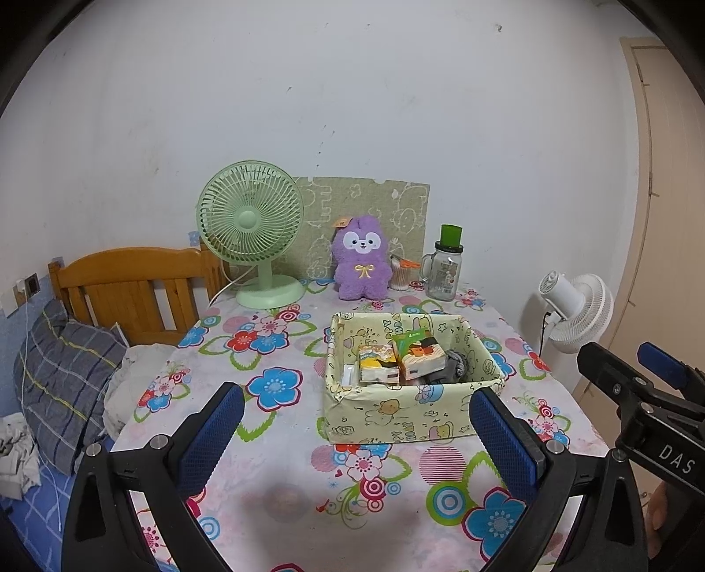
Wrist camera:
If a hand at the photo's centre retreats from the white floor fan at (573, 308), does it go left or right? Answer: left
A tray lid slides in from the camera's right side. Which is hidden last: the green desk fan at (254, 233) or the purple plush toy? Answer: the green desk fan
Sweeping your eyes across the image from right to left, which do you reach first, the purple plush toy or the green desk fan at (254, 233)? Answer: the purple plush toy
